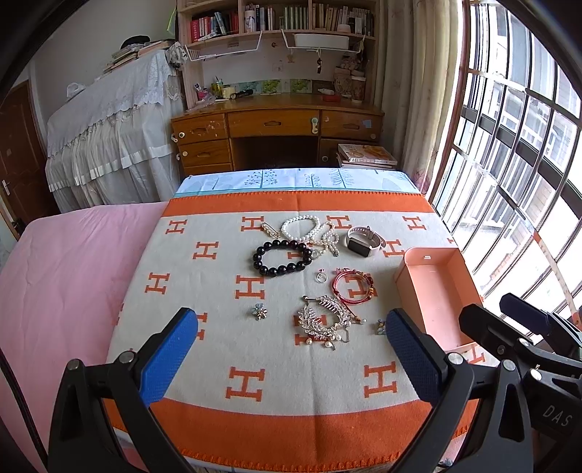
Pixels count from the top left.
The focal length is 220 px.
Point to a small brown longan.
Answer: not visible
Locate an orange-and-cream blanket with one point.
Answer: (204, 364)
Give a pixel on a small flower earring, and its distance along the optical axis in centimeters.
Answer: (259, 312), 31 centimeters
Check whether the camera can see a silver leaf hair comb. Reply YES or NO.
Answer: YES
